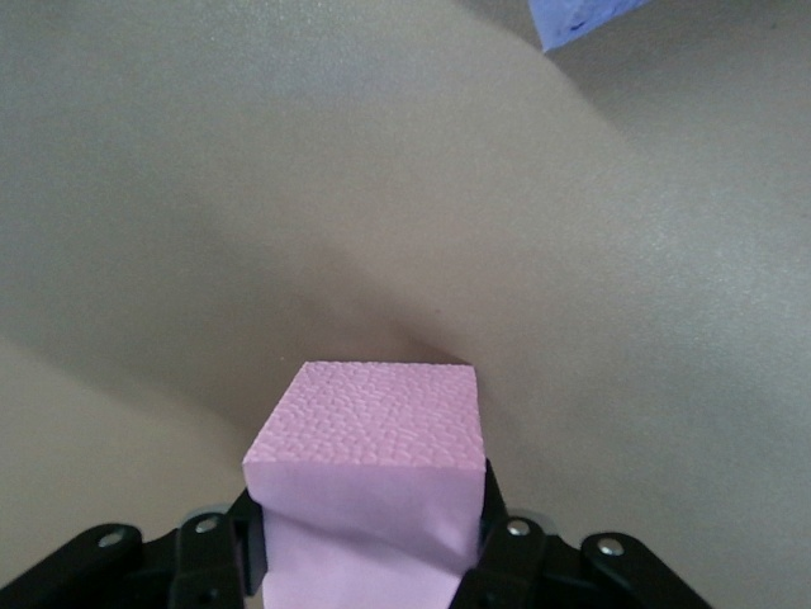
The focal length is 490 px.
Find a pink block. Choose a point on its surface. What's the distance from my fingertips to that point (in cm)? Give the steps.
Where the fingertips would meet: pixel (378, 495), depth ≈ 16.4 cm
Pink block: pixel (364, 463), depth ≈ 11.9 cm
Ahead = object depth − fingertip depth = 11.9 − 16.4 = -4.5 cm
Right of the fingertips ≈ -0.1 cm
Down from the fingertips ≈ -2.5 cm
Total distance = √(ahead² + right² + down²) = √((-4.5)² + (-0.1)² + (-2.5)²) = 5.1 cm
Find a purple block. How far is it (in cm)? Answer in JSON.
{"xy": [561, 19], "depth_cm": 12.2}
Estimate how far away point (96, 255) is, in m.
0.170
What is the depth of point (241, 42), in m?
0.147
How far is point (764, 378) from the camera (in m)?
0.165
